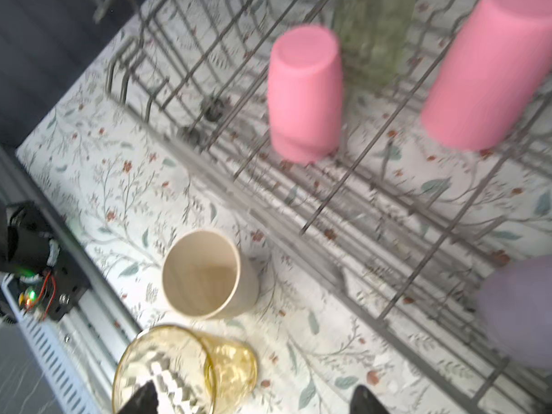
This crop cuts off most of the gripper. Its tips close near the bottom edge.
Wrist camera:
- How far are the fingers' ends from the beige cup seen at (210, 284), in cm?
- Approximately 25.8 centimetres
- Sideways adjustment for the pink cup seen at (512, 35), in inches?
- Right: 7.2 inches
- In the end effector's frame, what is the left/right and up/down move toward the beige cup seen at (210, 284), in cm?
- Left: 4.6 centimetres and down: 12.4 centimetres
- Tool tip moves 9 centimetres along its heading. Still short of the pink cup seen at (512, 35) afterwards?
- Yes
